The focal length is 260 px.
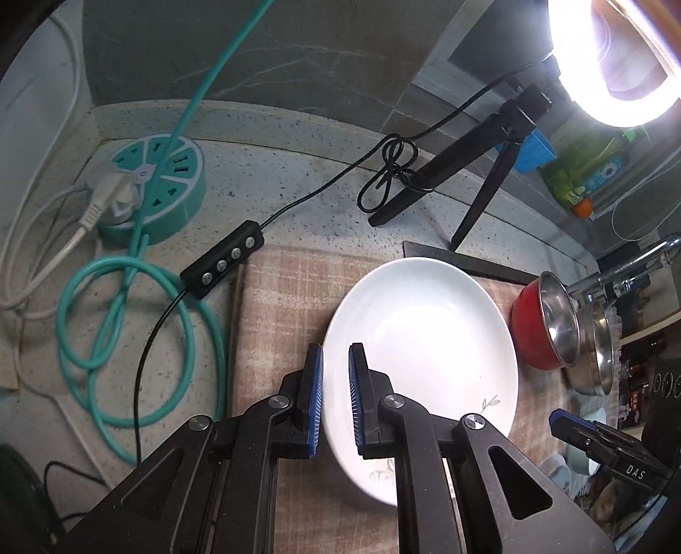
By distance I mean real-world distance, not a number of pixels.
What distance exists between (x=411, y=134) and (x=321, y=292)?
204 mm

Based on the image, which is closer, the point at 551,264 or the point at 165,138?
the point at 165,138

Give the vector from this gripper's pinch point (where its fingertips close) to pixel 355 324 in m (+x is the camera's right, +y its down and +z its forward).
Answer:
(0.012, -0.011, 0.021)

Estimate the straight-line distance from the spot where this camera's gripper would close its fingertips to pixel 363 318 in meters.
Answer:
0.033

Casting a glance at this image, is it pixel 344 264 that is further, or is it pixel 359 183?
pixel 359 183

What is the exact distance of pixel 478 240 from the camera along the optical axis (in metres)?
0.310

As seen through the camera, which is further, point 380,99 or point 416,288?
point 380,99

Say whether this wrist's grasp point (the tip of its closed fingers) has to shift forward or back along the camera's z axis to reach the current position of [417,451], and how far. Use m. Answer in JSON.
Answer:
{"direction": "back", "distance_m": 0.074}

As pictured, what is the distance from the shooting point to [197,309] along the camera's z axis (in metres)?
0.167

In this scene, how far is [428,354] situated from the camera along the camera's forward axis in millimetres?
178

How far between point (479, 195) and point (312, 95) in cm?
18.3

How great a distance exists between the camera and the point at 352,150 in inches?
10.12

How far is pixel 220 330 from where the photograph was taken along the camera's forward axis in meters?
0.165

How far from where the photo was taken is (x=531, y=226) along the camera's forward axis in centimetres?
36.5

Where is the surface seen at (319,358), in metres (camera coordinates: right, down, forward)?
(-0.007, 0.032, 0.108)

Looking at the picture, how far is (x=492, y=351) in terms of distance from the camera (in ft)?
0.606

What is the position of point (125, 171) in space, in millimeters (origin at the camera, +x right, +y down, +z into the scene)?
(-177, -94, 153)

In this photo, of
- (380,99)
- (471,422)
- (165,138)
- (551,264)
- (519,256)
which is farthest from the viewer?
(551,264)

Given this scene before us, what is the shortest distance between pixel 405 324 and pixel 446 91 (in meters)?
0.331

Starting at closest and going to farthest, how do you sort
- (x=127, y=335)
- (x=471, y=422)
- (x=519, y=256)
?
(x=471, y=422), (x=127, y=335), (x=519, y=256)

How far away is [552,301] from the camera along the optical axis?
226mm

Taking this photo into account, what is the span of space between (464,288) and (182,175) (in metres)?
0.241

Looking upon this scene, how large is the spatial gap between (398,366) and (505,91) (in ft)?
1.391

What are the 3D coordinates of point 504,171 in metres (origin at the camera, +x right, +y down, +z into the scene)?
(0.144, -0.095, 0.175)

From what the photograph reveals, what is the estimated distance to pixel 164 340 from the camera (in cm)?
15.2

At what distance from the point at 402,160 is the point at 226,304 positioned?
0.766 feet

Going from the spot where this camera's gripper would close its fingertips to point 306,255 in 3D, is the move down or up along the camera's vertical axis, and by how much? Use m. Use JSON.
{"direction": "up", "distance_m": 0.055}
